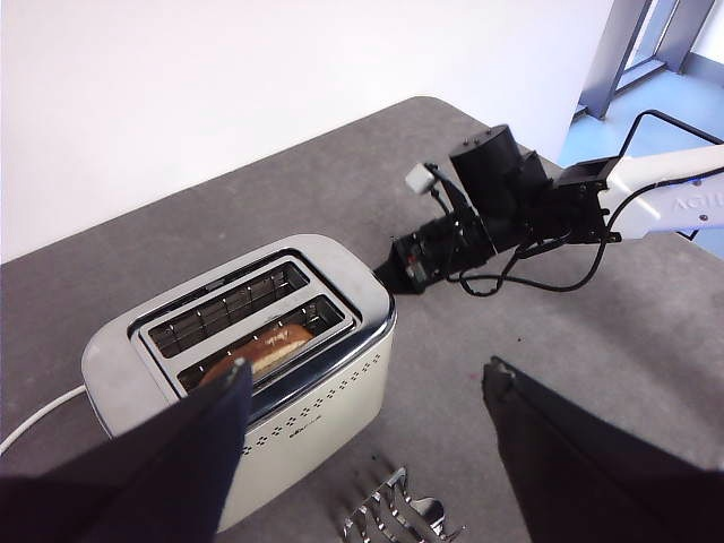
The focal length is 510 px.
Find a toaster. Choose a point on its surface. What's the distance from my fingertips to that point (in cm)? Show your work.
Where the fingertips would meet: pixel (370, 375), depth ≈ 13.3 cm
Toaster: pixel (152, 355), depth ≈ 41.6 cm
Forward = object depth − fingertip depth = 41.6 − 13.3 = 28.3 cm
Right of the fingertips ≈ -17.6 cm
Down from the fingertips ≈ 4.1 cm
Straight-line distance = √(forward² + right² + down²) = √(28.3² + (-17.6)² + 4.1²) = 33.6 cm
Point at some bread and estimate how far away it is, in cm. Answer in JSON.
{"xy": [275, 344], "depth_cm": 43.7}
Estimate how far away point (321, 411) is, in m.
0.447
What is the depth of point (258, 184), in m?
0.859
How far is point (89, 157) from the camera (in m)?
0.691
